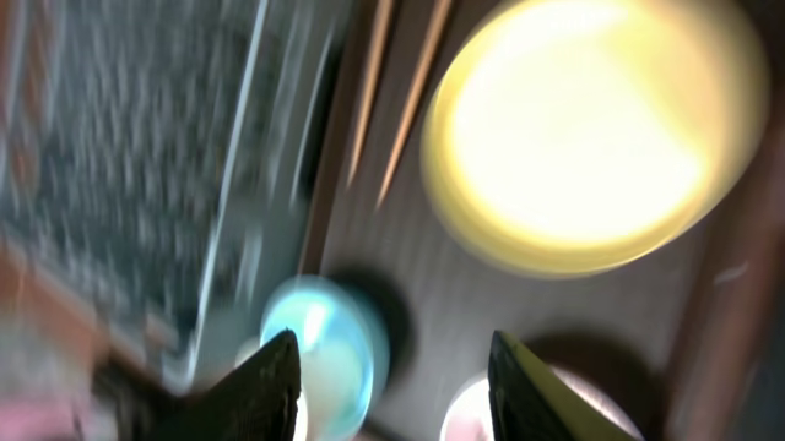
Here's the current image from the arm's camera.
**Forward gap along the gripper's axis between gripper tips and the yellow plate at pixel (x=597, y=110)?
(A) 7.7 in (B) 3.5 in**
(A) 7.7 in

**Looking at the gripper, is the yellow plate off to its left or its right?
(A) left (B) right**
(B) right

**Are my fingertips within 7 in of the light blue bowl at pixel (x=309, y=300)?
(A) No (B) Yes**
(A) No

